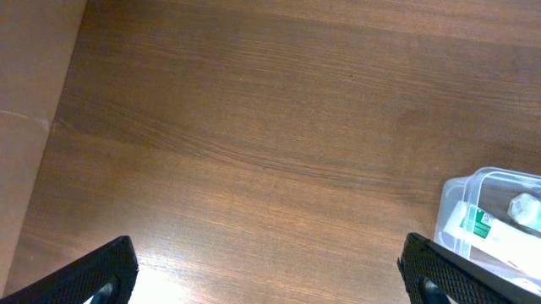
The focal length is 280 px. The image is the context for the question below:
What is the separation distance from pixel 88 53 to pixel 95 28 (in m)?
0.053

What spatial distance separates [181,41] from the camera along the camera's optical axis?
19.98 inches

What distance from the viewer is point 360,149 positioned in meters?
0.442

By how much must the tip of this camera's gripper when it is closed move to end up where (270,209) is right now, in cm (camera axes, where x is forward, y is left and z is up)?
(35.3, 0.2, -5.8)

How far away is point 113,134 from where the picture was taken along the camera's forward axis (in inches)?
19.76

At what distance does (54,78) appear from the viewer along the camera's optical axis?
0.512 meters

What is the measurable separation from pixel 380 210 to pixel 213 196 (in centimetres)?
27.1

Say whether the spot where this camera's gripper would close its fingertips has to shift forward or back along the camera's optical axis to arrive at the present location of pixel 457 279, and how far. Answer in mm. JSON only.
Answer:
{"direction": "back", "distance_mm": 27}

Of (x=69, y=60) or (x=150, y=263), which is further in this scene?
(x=69, y=60)

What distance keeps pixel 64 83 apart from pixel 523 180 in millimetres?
757

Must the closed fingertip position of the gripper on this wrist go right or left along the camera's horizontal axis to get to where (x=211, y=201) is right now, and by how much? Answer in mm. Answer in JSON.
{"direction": "left", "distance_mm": 100}

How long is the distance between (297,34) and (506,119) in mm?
359

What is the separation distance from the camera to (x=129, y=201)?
0.482m

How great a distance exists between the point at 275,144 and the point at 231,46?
19.7 cm

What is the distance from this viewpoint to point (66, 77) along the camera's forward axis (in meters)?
0.531

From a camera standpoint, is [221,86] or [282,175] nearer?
[282,175]

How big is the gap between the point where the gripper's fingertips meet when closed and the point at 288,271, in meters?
0.373

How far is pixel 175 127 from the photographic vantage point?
1.599ft

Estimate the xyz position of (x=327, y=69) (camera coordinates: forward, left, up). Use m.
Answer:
(0.465, -0.094, 0.141)

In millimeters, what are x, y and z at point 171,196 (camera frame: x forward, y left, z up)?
(473, 174, -75)

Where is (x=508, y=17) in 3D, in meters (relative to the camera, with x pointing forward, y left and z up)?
(0.437, -0.380, 0.218)

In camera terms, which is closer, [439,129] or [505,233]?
[505,233]

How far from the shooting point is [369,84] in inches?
17.83

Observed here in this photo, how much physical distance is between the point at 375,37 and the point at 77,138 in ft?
1.867

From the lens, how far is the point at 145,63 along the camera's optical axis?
0.512m

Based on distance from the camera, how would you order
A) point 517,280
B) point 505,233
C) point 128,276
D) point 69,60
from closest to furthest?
point 128,276 → point 505,233 → point 517,280 → point 69,60

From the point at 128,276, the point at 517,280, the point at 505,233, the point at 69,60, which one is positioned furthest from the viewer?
the point at 69,60
